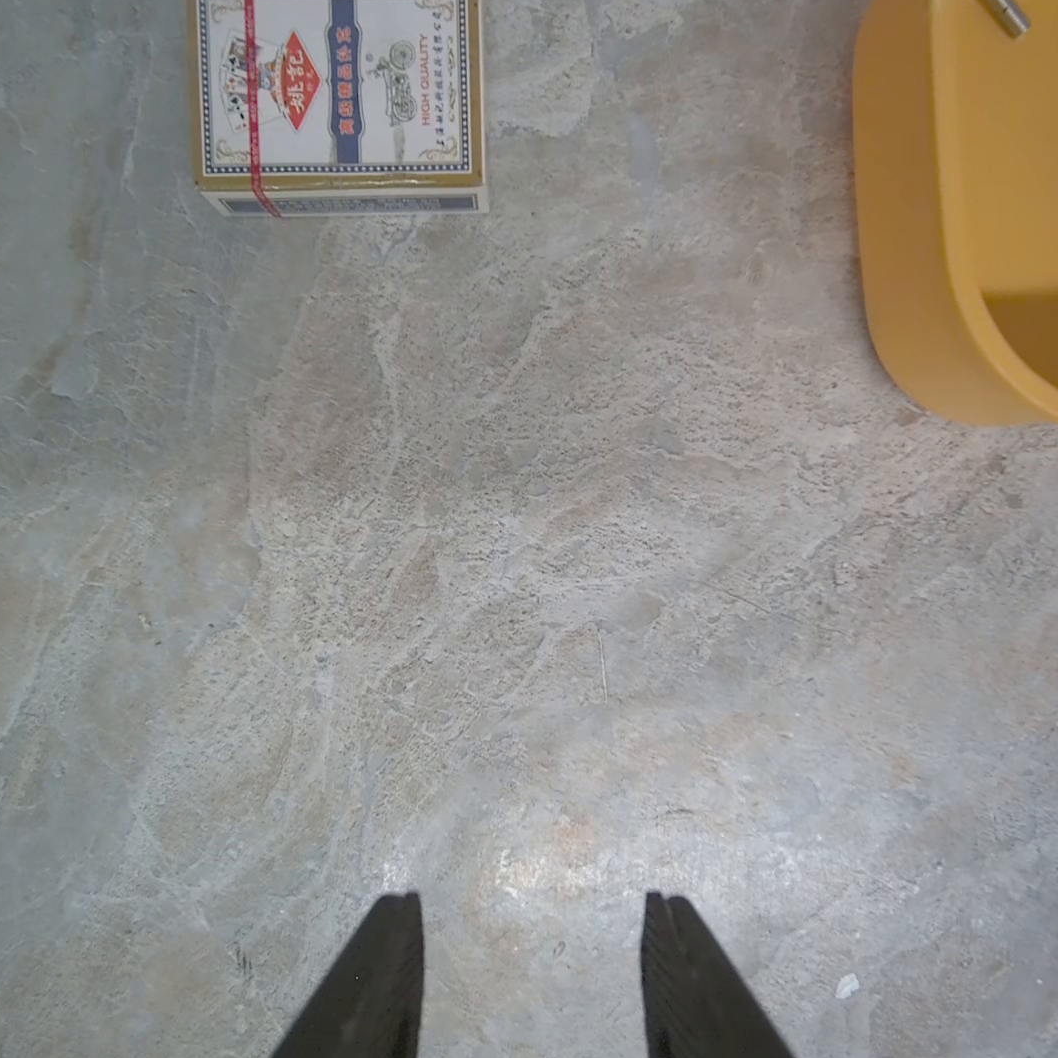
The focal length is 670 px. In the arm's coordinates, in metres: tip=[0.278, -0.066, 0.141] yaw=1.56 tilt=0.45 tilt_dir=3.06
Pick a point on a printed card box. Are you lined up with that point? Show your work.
Printed card box: at (340, 86)
Going straight down, the gripper lands at: (526, 691)
Error right in the image: about -0.055 m
Error up in the image: about 0.174 m
Image right, in the arm's axes = (cos(yaw), sin(yaw)) = (cos(1.56), sin(1.56)) = (0.011, 1.000)
Image up, in the arm's axes = (-sin(yaw), cos(yaw)) = (-1.000, 0.011)
Move = error right * image right + error up * image up = -0.055 * (0.011, 1.000) + 0.174 * (-1.000, 0.011) = (-0.175, -0.053) m
Goal = tip + move = (0.278, -0.066) + (-0.175, -0.053) = (0.103, -0.119) m
Length of the move = sqrt((-0.175)^2 + (-0.053)^2) = 0.183 m
Lined up (within 0.02 m)? 0.183 >= 0.02, so no
